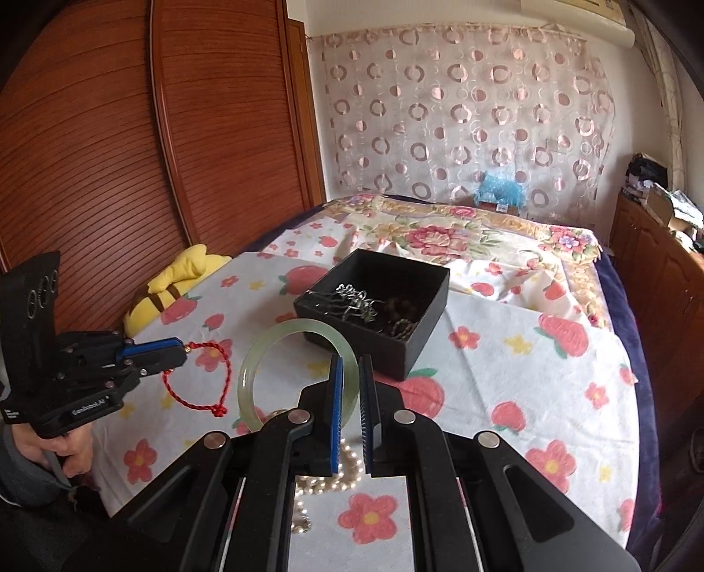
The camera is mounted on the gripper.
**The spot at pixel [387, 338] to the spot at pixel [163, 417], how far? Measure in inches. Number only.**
10.4

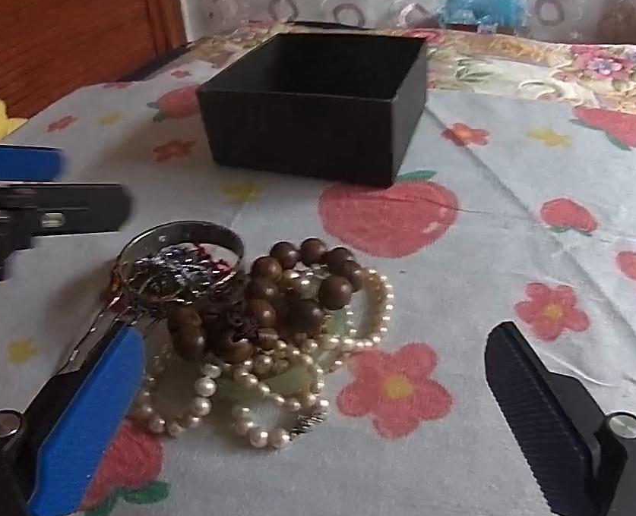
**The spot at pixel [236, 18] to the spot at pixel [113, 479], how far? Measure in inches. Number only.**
94.4

